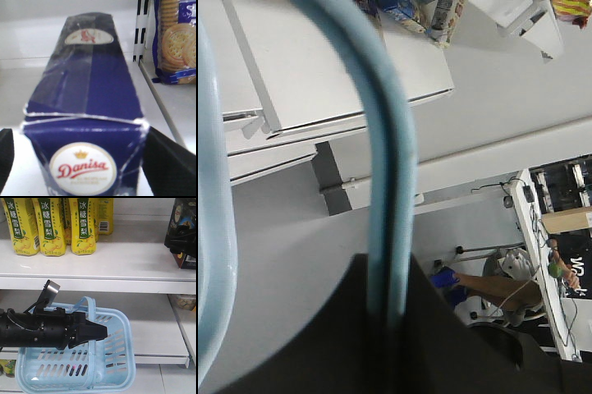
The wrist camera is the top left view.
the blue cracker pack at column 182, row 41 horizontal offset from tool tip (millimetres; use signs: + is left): -137
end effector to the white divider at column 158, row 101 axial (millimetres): 145
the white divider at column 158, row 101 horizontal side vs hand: right
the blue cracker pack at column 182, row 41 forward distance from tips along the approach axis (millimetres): 161
